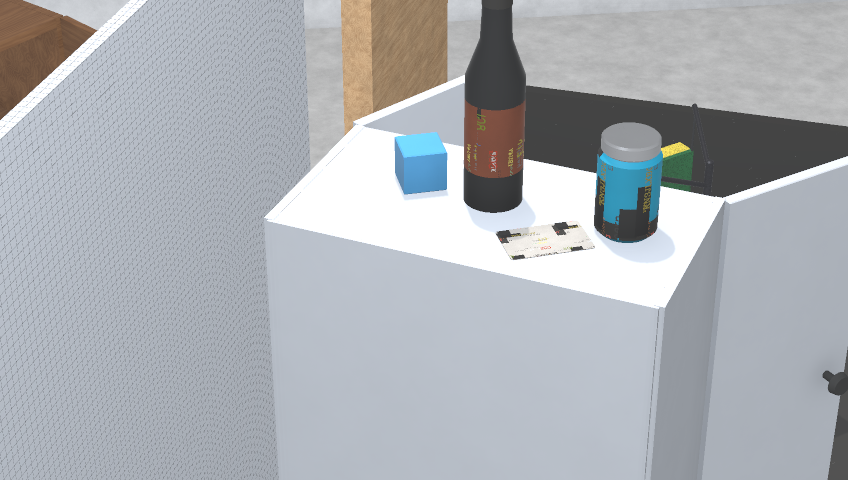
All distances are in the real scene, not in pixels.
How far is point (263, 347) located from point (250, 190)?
0.287 m

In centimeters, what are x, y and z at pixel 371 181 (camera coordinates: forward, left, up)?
(180.2, 5.4, 6.0)

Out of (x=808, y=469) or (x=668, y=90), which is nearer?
(x=808, y=469)

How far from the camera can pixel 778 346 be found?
6.272 feet

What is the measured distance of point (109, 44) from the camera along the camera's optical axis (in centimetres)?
200.5

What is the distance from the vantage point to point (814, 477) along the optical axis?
2064 millimetres

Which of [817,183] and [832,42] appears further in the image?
[832,42]

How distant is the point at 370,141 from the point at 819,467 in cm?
67.1

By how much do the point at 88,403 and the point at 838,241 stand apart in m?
0.898

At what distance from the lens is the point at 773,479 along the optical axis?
2.022 metres

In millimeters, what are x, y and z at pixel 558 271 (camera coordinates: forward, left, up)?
(1653, -128, -30)

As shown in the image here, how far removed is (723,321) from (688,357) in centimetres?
10.2

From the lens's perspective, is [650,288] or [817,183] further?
[817,183]

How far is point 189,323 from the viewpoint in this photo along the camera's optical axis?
7.797 feet

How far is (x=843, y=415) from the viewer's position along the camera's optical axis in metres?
2.370

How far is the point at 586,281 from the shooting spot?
1638 millimetres

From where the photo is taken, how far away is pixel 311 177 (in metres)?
1.808
